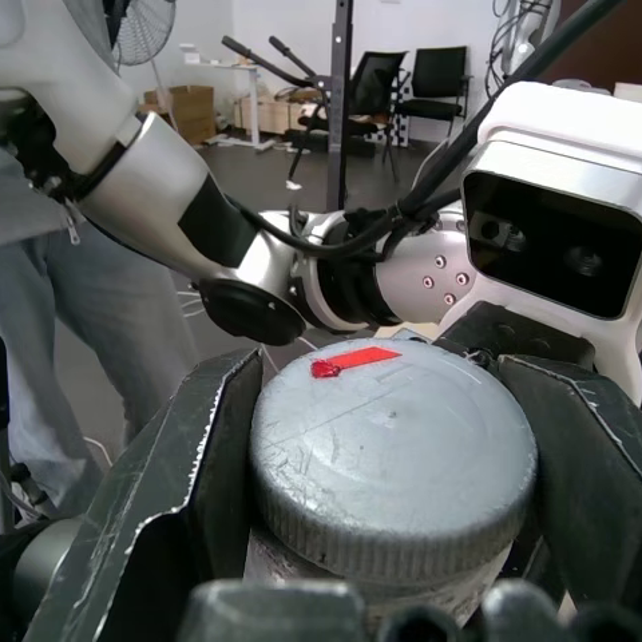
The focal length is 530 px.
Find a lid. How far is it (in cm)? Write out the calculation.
Position in the image: (392, 455)
Opposite edges: (283, 370), (504, 561)
Size in the image = √((504 − 283)² + (561 − 370)²) = 292 px
True size ≈ 4.5 cm
Depth = focal length × true size ÷ size in the image = 530 × 4.5 ÷ 292 = 8.2 cm
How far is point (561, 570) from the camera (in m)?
0.074
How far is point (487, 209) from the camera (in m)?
0.125
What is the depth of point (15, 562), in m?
0.326
